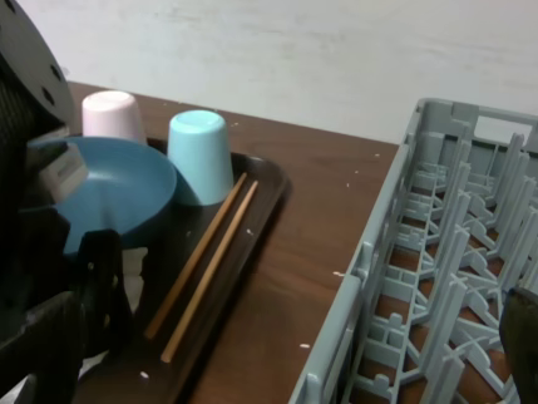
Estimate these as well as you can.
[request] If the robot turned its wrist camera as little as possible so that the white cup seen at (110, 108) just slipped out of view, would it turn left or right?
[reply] right
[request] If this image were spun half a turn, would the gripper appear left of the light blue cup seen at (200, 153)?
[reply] yes
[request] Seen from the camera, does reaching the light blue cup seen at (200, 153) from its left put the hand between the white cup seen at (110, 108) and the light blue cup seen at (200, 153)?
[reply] yes
